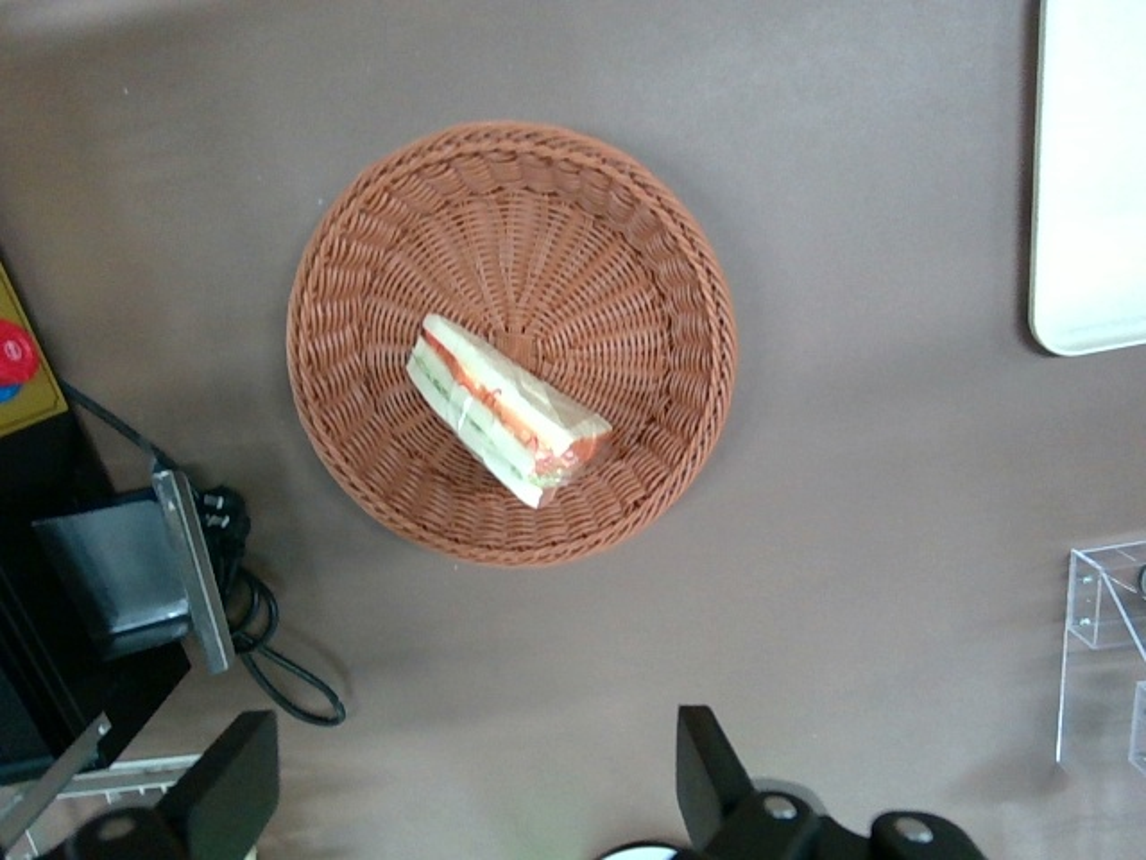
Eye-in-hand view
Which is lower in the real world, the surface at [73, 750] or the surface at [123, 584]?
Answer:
The surface at [123, 584].
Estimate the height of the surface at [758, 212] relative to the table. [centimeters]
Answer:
Approximately 0 cm.
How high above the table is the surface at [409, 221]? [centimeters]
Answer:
Approximately 2 cm.
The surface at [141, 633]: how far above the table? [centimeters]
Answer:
Approximately 7 cm.
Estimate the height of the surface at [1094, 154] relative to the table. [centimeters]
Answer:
Approximately 0 cm.
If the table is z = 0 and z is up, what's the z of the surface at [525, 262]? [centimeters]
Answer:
Approximately 2 cm.
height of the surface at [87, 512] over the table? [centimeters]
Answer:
Approximately 7 cm.
